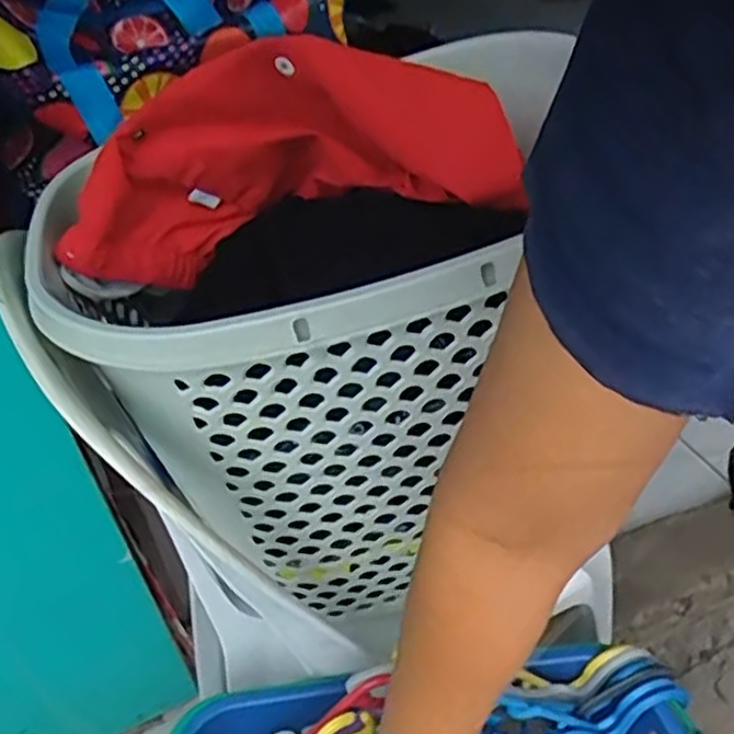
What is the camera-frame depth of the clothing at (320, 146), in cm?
57.3
